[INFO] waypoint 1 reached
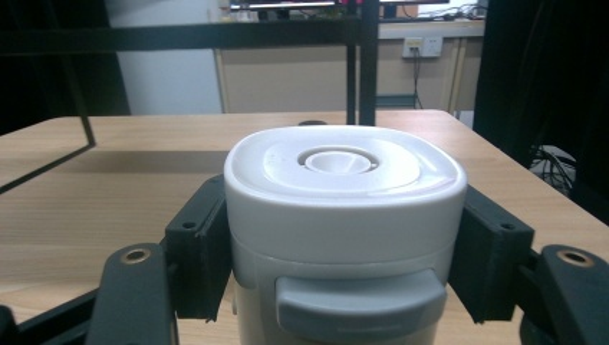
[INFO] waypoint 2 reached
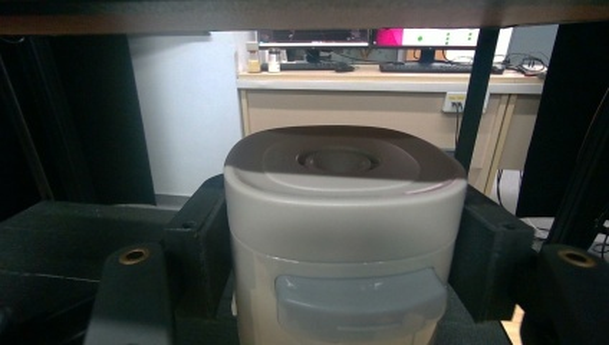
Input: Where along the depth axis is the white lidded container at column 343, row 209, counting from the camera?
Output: 0.059 m, roughly.
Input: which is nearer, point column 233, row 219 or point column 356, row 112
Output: Point column 233, row 219 is closer.
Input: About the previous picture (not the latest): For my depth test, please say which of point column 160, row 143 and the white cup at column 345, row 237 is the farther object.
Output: Point column 160, row 143 is farther.
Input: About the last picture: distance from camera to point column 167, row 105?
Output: About 1.534 m from the camera.
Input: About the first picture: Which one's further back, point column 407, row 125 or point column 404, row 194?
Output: Point column 407, row 125 is more distant.
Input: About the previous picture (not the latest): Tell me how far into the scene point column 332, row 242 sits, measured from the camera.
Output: That's 0.061 m.
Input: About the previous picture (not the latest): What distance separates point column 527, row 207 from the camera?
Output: Maybe 0.293 m.
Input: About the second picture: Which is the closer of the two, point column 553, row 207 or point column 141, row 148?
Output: Point column 553, row 207 is nearer the lens.
